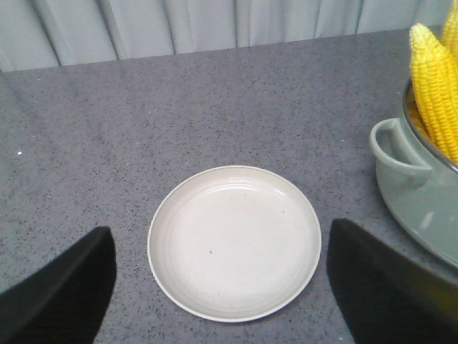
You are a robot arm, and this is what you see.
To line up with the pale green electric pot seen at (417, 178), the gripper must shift right.
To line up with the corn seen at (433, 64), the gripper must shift right.
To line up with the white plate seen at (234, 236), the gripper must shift right.
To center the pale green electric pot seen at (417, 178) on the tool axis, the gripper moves 7 inches to the right and 3 inches down.
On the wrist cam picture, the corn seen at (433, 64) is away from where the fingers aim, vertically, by 1 inch up.
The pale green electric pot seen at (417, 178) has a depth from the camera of 13 inches.
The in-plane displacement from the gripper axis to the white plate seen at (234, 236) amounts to 1 inch to the right and 7 inches down.
